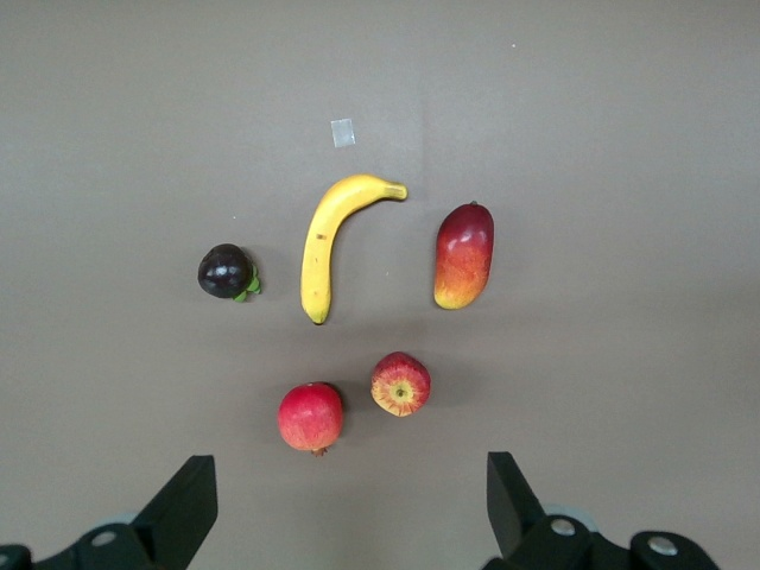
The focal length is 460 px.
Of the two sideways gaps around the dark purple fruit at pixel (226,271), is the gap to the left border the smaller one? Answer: yes
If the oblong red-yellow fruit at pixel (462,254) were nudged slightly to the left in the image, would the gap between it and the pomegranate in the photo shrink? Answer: yes
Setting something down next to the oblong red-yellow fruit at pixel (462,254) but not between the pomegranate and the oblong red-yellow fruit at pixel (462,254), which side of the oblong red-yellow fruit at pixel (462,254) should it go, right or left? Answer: right
